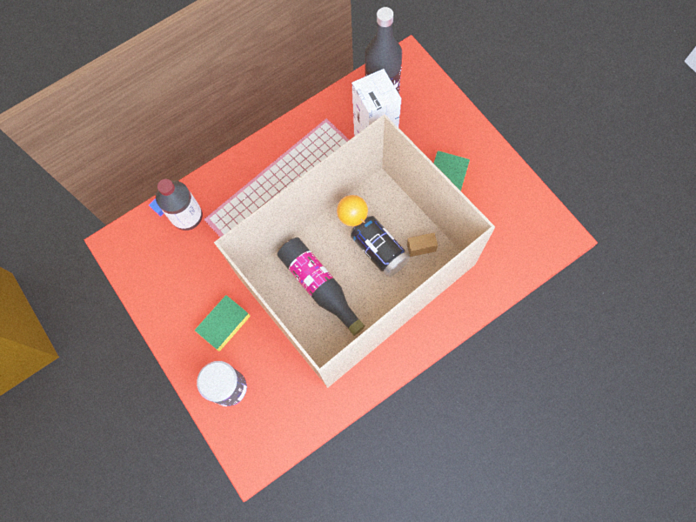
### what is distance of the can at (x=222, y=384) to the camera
That's 1.15 m.

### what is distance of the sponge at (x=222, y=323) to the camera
That's 1.27 m.

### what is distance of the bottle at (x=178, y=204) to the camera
That's 1.26 m.

